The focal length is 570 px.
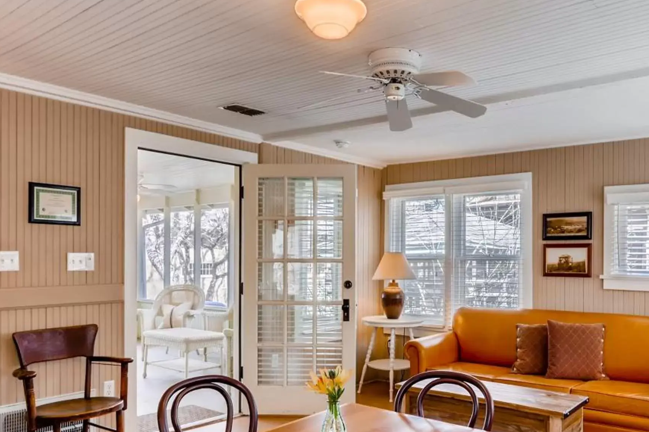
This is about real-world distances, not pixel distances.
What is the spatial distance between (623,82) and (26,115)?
11.8 ft

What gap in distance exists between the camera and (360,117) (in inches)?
172

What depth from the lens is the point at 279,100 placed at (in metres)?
3.97

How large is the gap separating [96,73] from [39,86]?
481 mm

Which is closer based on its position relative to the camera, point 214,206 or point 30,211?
point 30,211

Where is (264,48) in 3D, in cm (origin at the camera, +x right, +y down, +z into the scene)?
(-29, -84, 302)

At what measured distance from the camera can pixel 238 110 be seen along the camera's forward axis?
4285 millimetres

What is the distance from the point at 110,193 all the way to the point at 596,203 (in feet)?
12.7

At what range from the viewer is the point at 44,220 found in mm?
3802

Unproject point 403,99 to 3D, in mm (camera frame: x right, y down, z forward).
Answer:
(423, -600, 2995)

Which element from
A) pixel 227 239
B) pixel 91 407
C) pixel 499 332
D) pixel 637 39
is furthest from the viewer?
pixel 227 239

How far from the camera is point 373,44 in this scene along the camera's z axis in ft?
9.48

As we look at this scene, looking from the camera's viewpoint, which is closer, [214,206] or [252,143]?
[252,143]

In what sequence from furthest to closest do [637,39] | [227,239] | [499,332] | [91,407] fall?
[227,239], [499,332], [91,407], [637,39]

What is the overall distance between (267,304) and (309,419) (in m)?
2.71

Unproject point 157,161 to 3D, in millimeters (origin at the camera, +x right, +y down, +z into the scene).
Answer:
(-1898, -605, 6905)

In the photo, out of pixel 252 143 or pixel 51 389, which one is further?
pixel 252 143

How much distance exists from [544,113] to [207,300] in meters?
5.12

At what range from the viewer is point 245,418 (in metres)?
4.70

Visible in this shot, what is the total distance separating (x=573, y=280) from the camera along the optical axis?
4822 millimetres

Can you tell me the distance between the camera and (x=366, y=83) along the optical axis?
11.5 feet

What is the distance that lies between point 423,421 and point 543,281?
3.36 meters

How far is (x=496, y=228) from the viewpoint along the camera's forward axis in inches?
213
